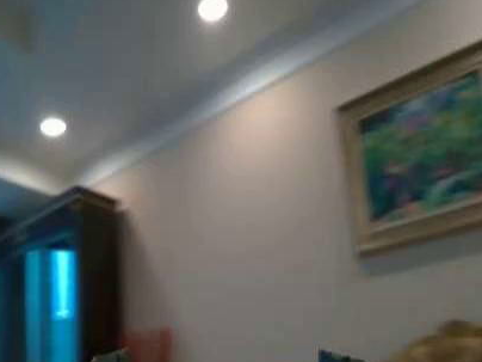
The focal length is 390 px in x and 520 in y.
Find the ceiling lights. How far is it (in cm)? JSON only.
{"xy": [215, 7], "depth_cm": 231.3}
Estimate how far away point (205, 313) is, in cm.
262.1
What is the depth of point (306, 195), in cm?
232.5
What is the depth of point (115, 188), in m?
3.35
